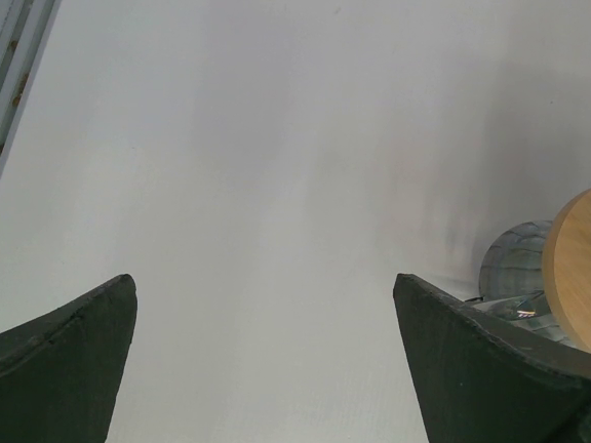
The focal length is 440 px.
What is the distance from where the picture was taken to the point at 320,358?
1.135 feet

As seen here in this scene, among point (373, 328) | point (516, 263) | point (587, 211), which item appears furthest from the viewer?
point (373, 328)

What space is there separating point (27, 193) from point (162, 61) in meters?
0.158

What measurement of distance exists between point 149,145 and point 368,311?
0.743 feet

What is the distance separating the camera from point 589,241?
27.3 cm

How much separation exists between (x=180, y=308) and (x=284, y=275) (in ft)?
0.285

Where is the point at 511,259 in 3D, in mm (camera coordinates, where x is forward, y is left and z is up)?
(337, -161, -29)

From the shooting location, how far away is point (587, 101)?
41.2 centimetres

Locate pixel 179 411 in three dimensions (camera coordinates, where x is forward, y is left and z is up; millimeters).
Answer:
(328, 89, -146)

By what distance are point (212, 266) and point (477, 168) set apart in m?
0.240

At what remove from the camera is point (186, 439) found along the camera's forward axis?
32.5cm

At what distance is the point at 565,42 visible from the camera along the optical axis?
1.383 ft

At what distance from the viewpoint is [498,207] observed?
38.4 centimetres

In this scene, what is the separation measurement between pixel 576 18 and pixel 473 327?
0.451 meters

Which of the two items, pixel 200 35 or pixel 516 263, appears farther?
pixel 200 35

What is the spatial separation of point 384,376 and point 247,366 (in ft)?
0.354

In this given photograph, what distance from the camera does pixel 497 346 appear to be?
8.7cm

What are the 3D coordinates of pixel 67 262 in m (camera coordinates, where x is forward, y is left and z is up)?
(0.339, 0.182, -0.032)

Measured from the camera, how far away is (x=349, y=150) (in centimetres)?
38.0

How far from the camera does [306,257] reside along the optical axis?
35.9 centimetres

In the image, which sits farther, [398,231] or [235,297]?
[398,231]

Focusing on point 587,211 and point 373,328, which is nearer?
point 587,211

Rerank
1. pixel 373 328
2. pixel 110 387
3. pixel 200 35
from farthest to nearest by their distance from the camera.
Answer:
pixel 200 35, pixel 373 328, pixel 110 387
